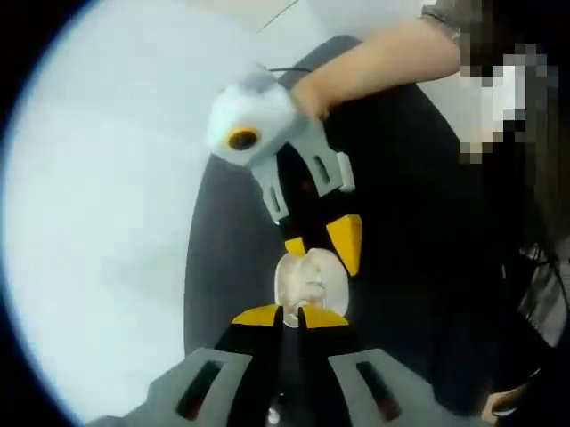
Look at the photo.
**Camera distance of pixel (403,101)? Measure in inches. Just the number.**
5.9

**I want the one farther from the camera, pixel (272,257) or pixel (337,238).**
pixel (272,257)

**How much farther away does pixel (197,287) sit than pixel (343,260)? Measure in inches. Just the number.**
11.0

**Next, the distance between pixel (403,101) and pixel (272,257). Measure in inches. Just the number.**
9.8

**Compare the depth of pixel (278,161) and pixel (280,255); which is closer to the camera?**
pixel (278,161)

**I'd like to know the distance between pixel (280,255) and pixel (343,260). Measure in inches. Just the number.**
3.9

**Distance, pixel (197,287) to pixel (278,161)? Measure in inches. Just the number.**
16.1

